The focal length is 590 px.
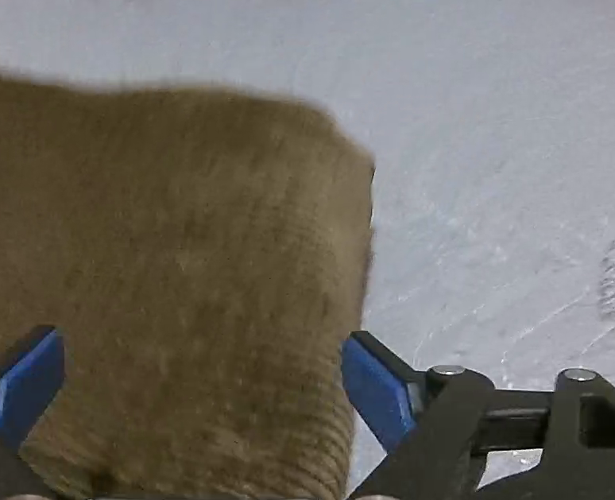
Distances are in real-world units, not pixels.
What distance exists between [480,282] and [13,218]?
0.910 feet

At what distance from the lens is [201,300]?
25.1 cm

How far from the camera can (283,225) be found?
27.6 cm

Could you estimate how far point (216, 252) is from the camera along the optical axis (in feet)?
0.878

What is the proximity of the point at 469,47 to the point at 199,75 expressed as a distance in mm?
309

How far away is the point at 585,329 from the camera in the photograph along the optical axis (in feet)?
1.125

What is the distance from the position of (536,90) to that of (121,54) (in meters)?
0.426

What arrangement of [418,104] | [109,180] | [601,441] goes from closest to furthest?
[601,441] → [109,180] → [418,104]

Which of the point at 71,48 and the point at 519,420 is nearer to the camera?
the point at 519,420

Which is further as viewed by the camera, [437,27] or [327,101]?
[437,27]

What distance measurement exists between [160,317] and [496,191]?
0.290 m

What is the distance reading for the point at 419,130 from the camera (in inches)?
19.22

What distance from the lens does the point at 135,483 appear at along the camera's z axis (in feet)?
0.617

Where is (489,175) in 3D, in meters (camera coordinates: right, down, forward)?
(0.145, -0.056, 0.452)

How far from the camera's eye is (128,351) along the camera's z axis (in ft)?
0.769

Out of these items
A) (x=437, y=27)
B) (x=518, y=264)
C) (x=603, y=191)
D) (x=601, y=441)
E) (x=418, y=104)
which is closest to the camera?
(x=601, y=441)

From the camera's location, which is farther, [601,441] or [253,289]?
[253,289]

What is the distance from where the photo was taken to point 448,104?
20.74 inches

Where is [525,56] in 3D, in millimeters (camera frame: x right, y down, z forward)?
(257, -213, 626)

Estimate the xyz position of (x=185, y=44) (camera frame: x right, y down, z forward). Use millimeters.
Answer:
(-121, -210, 573)

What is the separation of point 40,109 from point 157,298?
160 millimetres

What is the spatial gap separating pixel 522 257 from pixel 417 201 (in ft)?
0.282

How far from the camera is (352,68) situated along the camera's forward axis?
22.02 inches
